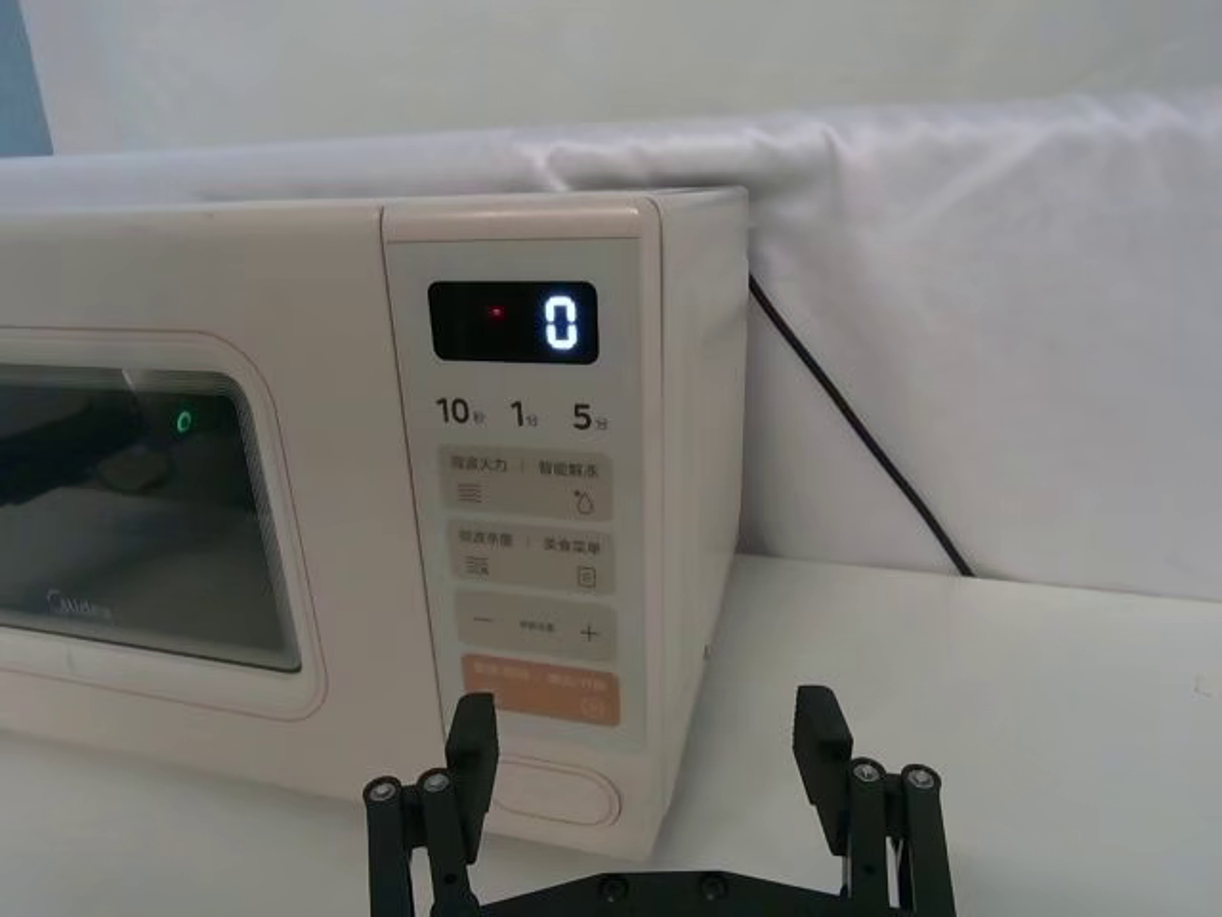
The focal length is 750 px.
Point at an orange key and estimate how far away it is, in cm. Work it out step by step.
Pixel: (550, 694)
Edges: (465, 677), (620, 701)
Size in pixels = √((620 - 465)² + (701 - 677)²) = 157 px
Real size ≈ 5.8 cm
Distance = focal length · real size / size in pixels = 750 · 5.8 / 157 = 27.7 cm
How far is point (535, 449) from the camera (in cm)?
23.5
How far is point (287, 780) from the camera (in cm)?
32.6
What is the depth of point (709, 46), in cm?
55.8
